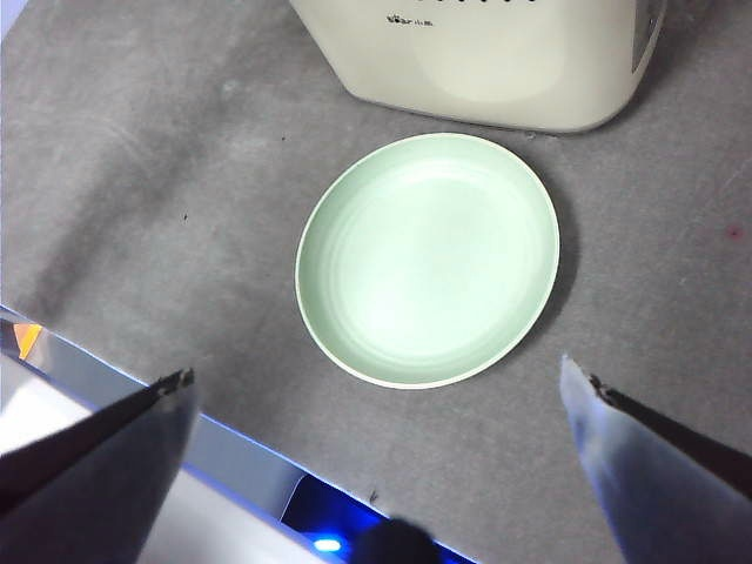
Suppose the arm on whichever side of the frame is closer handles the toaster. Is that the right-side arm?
yes
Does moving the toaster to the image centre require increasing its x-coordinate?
no
